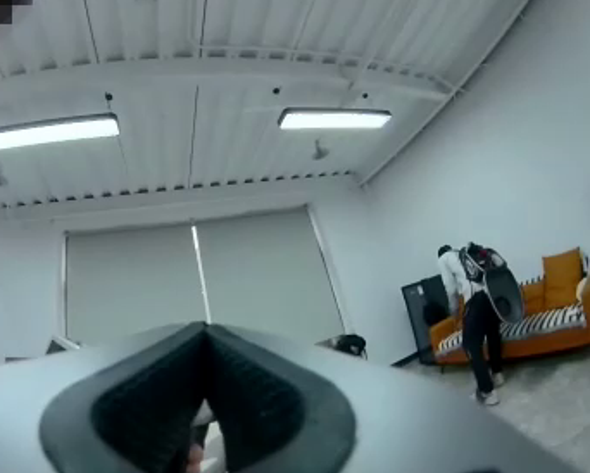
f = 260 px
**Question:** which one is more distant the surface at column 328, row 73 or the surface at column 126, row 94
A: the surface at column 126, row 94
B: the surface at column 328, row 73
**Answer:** B: the surface at column 328, row 73

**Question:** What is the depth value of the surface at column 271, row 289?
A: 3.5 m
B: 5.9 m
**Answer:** A: 3.5 m

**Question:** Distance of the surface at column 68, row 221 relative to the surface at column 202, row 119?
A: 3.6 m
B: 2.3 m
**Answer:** B: 2.3 m

